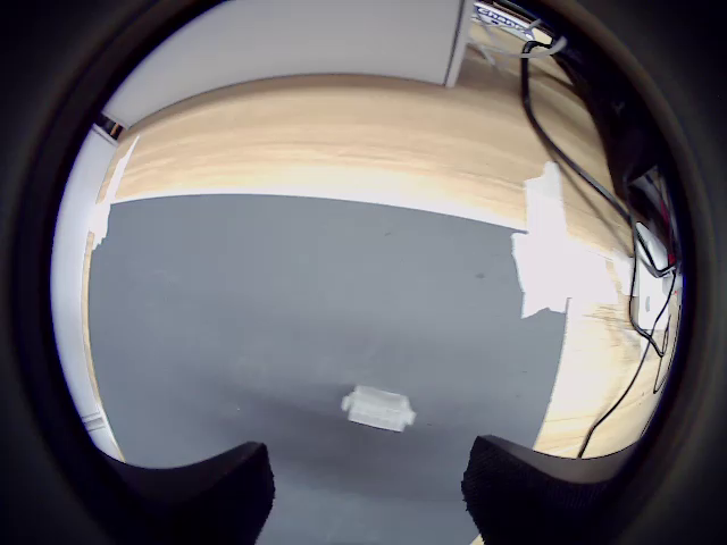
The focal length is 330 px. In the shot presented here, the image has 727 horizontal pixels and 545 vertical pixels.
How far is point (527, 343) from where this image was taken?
14.1 centimetres

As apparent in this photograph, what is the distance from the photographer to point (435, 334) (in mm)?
145

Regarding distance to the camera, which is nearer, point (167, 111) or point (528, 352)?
point (528, 352)

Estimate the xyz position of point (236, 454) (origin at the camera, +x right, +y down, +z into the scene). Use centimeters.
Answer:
(-3.2, 4.3, 6.0)

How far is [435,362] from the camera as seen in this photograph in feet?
0.471

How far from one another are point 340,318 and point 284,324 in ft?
0.090

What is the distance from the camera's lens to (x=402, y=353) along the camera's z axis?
0.475 feet

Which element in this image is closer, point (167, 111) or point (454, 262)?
point (454, 262)

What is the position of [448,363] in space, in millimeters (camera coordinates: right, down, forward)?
(38, 38, 143)

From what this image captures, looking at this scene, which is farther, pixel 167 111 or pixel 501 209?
pixel 167 111

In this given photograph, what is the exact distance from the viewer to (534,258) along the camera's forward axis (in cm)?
14.5

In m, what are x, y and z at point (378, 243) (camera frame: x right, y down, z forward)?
(0.006, -0.018, 0.151)

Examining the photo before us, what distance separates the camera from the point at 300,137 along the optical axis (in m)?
0.160

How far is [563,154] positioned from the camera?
14.0cm

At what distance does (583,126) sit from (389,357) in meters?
0.231

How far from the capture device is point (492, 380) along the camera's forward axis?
0.140 meters

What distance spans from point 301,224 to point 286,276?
1.04 inches

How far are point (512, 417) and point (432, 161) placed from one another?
14.3cm

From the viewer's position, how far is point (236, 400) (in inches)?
5.83

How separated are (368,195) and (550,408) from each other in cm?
15.6

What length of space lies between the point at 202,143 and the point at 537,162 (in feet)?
0.705
